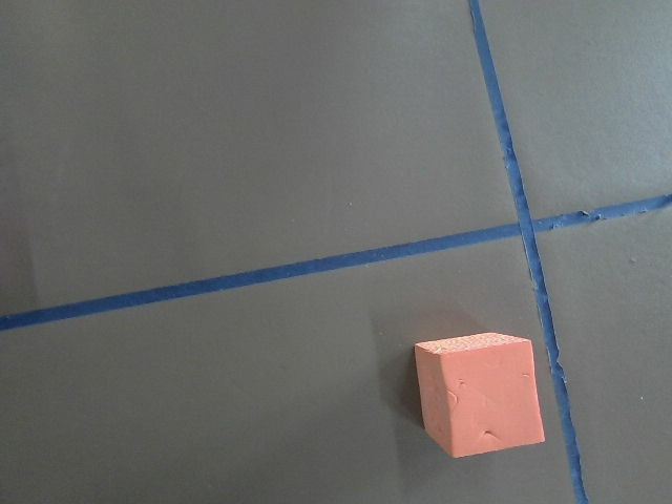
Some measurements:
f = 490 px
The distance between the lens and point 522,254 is 15 inches.
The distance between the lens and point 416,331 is 14 inches.
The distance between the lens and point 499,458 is 14 inches.
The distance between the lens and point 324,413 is 14 inches.
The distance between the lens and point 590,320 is 15 inches.
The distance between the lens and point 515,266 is 15 inches.
